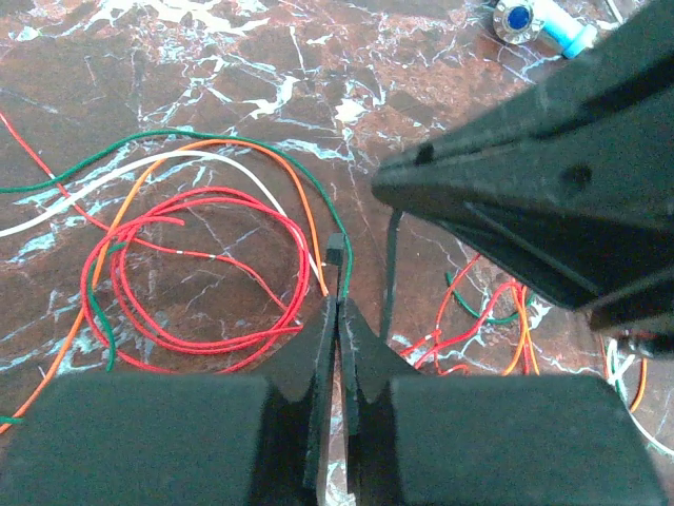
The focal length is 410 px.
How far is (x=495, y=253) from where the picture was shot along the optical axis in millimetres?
133

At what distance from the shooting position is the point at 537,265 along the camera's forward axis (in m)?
0.127

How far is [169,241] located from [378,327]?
0.104 metres

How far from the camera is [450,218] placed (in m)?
0.134

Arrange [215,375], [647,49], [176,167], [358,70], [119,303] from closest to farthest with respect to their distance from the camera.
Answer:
[215,375] < [647,49] < [119,303] < [176,167] < [358,70]

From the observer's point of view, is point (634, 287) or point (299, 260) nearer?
point (634, 287)

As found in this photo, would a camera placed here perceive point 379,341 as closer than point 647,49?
No

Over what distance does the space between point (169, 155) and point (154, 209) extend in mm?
31

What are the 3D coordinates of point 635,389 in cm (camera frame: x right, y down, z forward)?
(17.1, 7.8, 23.4)

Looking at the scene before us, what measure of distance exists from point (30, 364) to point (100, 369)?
0.077ft

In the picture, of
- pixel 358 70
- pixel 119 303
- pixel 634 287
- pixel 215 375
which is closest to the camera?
pixel 215 375

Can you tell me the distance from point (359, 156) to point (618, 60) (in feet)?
0.530

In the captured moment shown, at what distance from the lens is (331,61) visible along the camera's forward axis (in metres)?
0.258

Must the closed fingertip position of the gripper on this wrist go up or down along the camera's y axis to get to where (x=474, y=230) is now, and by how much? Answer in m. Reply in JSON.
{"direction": "up", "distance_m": 0.026}

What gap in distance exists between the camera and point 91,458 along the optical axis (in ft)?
0.100

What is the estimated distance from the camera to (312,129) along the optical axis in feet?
0.760

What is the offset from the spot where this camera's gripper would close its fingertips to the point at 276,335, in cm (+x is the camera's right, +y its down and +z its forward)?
(-2.1, 1.8, 3.1)

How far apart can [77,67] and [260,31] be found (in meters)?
0.104

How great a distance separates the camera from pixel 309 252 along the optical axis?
20.2 cm

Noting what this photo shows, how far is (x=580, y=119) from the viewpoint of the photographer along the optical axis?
0.089m

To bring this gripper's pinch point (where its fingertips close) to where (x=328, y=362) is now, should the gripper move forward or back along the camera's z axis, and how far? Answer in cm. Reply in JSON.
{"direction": "back", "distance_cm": 6.0}

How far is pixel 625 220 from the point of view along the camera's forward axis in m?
0.073

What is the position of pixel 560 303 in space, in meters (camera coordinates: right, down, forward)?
(0.069, 0.015, 0.126)

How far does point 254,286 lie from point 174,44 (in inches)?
5.65

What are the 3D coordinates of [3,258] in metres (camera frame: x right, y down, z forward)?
(-0.130, 0.002, 0.159)

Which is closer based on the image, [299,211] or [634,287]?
[634,287]

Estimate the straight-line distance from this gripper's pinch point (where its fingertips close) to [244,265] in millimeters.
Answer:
55
